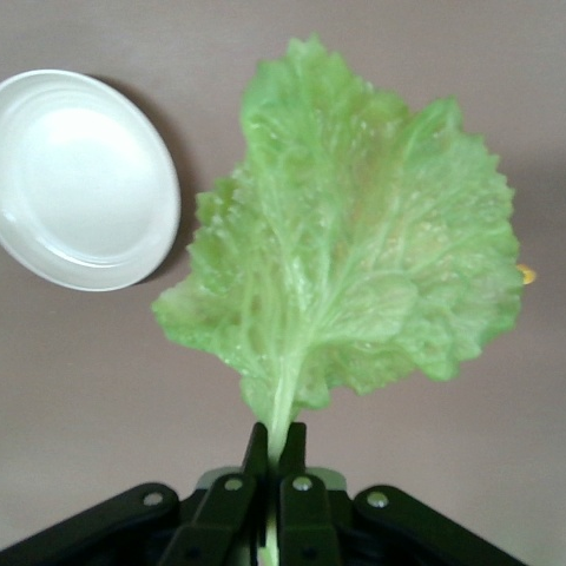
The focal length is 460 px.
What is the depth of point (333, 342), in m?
0.145
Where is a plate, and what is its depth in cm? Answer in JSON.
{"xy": [71, 171], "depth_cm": 42.4}
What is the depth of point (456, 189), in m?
0.141
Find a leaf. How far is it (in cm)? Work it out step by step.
Pixel: (354, 250)
Edge pixels: (202, 350), (461, 132)
Span in the image = √((461 − 202)² + (350 − 132)²) = 339 px
Actual span ≈ 10.8 cm
Depth = focal length × actual span ÷ span in the image = 460 × 10.8 ÷ 339 = 14.7 cm
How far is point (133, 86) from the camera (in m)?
0.393
